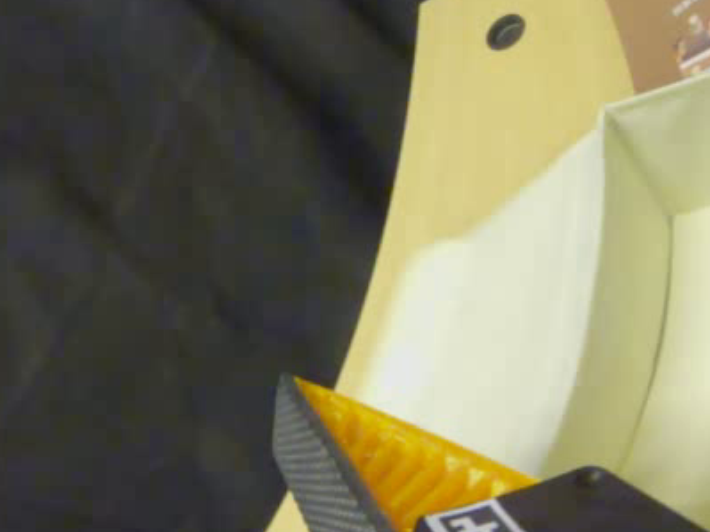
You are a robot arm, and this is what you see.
Relative to the camera, the light wooden table at pixel [495, 109] sits at a depth of 66.7 cm.
Measured point to point, the light wooden table at pixel [495, 109] and the point at [41, 80] are 54.2 cm apart.
Between the point at [187, 128] and the point at [595, 77], the one that lies farther from the camera is the point at [187, 128].
